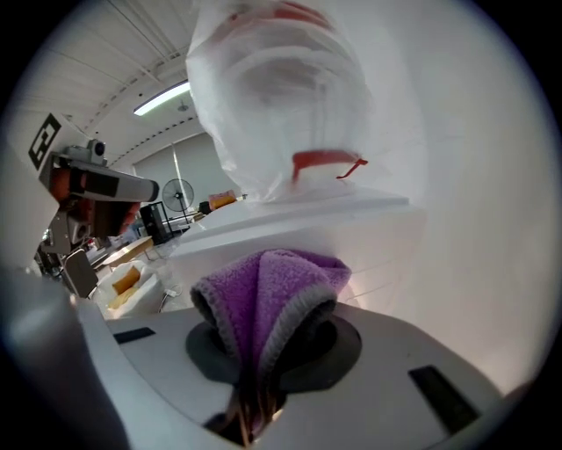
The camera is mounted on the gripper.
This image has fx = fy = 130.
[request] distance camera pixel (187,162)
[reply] Roughly 2.99 m.
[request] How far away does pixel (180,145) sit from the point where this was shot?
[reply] It's 2.81 m away.
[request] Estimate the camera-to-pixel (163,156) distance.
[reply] Maybe 2.82 m.
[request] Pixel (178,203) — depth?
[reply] I'd estimate 2.86 m.
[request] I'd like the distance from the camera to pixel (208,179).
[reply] Close to 3.22 m.
